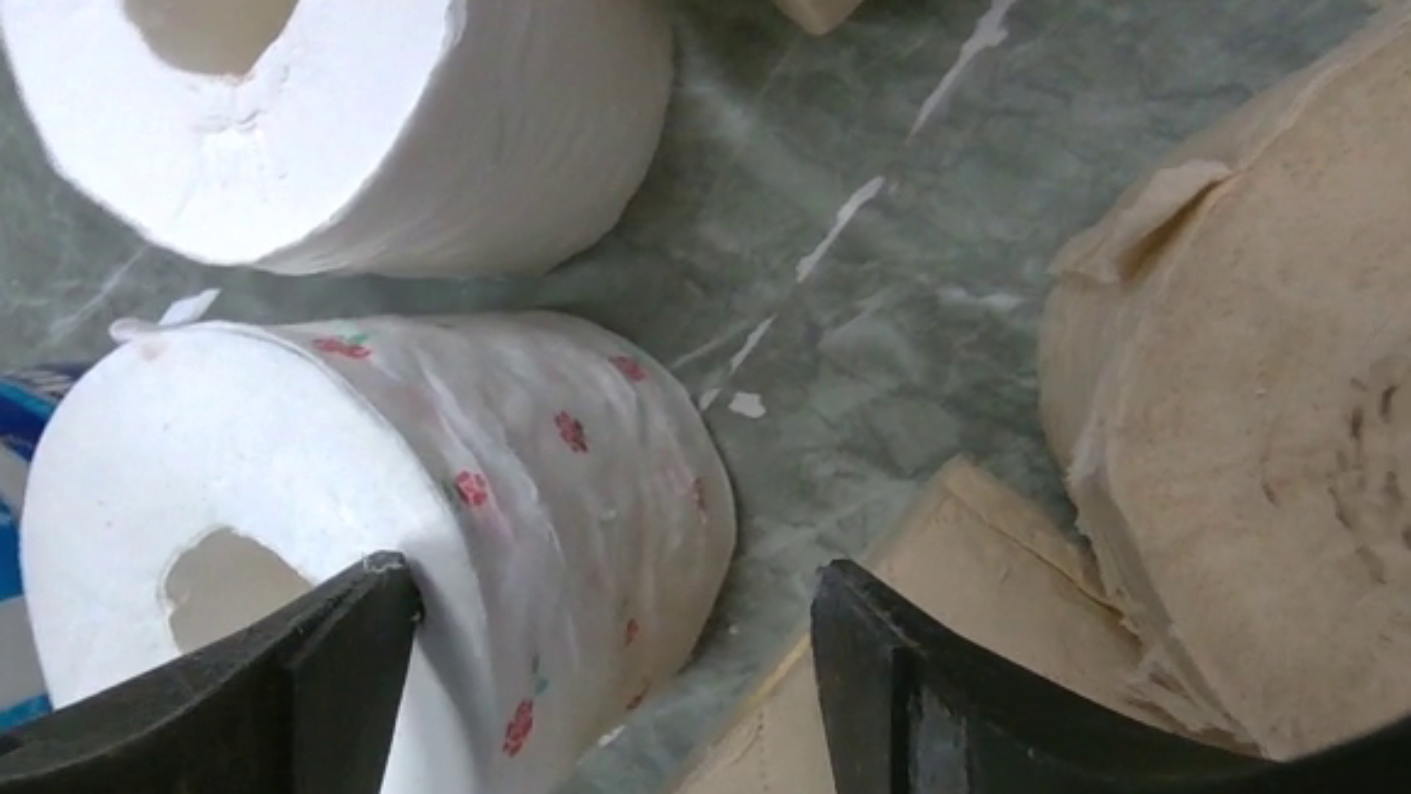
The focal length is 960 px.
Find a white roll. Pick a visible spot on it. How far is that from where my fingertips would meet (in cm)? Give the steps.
Where the fingertips would meet: at (628, 563), depth: about 14.9 cm
White roll: at (296, 72), depth: about 16.2 cm
Ahead = object depth - fingertip depth = 16.2 - 14.9 = 1.3 cm
Right of the fingertips: about -5.7 cm
Down from the fingertips: about -8.2 cm
Total distance = sqrt(ahead^2 + right^2 + down^2) = sqrt(1.3^2 + (-5.7)^2 + (-8.2)^2) = 10.1 cm
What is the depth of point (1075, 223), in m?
0.216
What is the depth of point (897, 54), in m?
0.224
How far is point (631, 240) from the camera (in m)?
0.252
